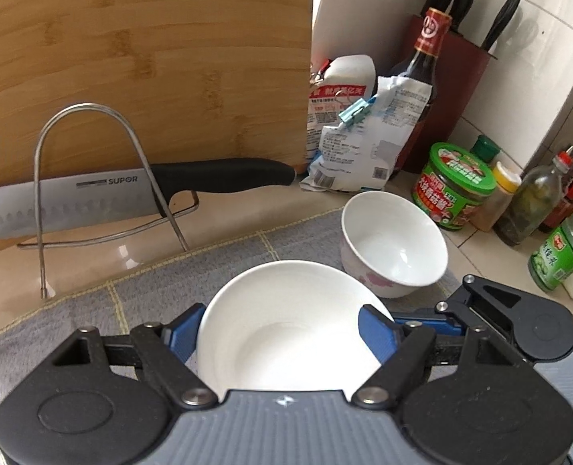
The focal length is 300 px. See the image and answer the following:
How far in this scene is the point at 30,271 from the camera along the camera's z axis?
0.204 metres

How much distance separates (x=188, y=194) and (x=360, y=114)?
7.58 inches

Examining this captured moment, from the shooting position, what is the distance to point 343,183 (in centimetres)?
34.8

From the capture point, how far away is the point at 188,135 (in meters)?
0.219

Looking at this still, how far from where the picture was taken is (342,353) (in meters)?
0.160

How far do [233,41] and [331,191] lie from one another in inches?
8.53

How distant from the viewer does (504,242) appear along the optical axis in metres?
0.389

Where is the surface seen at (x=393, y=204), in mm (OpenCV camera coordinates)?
(111, -29, 295)

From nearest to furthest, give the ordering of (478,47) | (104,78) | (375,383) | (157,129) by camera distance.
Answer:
(375,383) → (104,78) → (157,129) → (478,47)

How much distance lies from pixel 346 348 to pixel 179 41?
0.781 ft

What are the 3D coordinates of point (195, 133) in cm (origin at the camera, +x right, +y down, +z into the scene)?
(-7.3, -8.0, 22.2)

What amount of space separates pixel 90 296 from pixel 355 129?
12.30 inches

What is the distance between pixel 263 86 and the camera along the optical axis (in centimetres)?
23.6

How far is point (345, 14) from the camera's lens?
29.4 centimetres

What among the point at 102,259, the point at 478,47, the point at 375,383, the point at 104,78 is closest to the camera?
the point at 375,383

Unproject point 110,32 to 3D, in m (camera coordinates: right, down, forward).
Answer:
(-0.121, -0.139, 0.144)

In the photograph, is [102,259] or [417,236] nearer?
[102,259]

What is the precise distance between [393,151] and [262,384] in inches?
11.57

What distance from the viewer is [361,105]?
284mm

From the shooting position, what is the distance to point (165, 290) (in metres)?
0.233

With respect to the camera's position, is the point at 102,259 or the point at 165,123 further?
the point at 102,259

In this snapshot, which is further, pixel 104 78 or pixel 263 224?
pixel 263 224

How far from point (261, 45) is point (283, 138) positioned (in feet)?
0.303
